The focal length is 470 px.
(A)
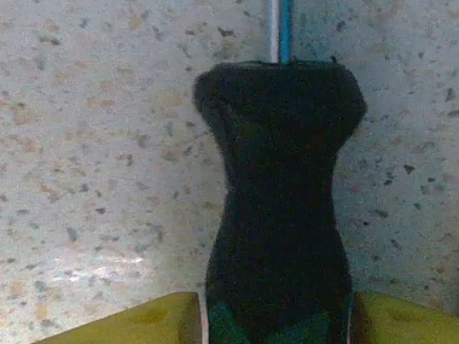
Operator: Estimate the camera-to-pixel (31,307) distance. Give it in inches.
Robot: roughly 4.4 inches
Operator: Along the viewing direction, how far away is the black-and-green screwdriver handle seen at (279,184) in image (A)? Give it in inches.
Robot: roughly 2.7 inches
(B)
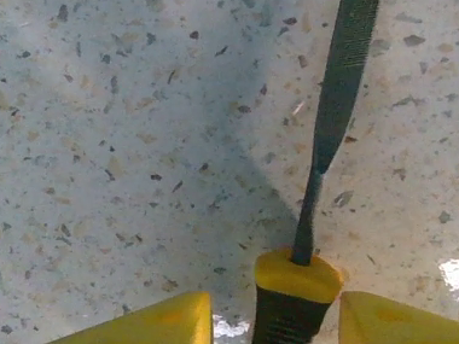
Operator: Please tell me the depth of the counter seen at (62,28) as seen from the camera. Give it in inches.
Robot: roughly 3.8 inches
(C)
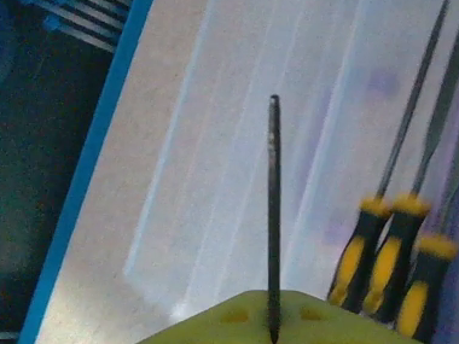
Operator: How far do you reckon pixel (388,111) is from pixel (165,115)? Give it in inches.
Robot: roughly 11.2 inches
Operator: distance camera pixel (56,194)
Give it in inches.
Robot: roughly 27.2 inches
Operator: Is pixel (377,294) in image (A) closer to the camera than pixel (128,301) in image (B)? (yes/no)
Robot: yes
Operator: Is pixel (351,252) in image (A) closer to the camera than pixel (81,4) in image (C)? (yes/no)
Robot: yes
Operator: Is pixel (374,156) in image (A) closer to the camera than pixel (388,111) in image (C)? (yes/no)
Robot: yes
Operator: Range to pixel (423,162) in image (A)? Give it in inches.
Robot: roughly 3.4 inches
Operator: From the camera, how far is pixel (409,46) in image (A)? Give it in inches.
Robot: roughly 3.2 inches
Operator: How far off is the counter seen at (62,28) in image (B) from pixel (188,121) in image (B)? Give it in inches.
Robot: roughly 1.3 inches
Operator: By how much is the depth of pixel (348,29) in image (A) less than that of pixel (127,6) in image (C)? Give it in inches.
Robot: 24.1 inches
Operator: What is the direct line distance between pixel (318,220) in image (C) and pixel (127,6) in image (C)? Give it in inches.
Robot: roughly 19.3 inches
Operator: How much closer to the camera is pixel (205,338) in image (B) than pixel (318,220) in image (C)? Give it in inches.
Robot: 10.6 inches
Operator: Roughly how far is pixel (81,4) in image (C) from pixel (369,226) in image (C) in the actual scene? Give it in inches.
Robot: roughly 22.3 inches
